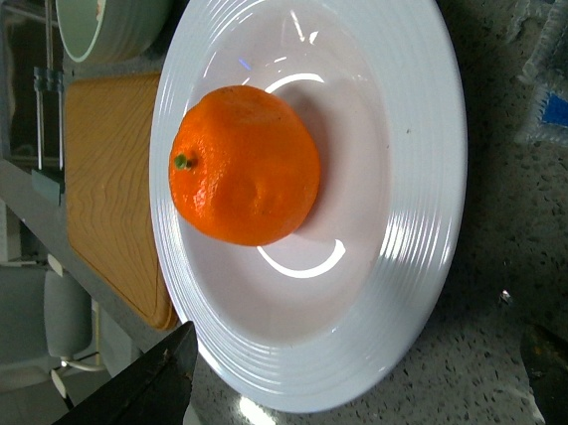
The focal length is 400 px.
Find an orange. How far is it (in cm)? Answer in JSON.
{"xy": [244, 169], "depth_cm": 16.4}
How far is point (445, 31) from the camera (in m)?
0.118
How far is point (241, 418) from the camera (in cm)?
27.5
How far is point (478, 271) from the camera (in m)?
0.149
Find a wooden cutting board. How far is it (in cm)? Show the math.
Location: (106, 109)
Endpoints: (107, 78), (123, 299)
Size in pixels = √((123 - 107)² + (299 - 78)²) = 222 px
Physical size ≈ 21.3 cm
Distance = focal length · physical size / size in pixels = 400 · 21.3 / 222 = 38.4 cm
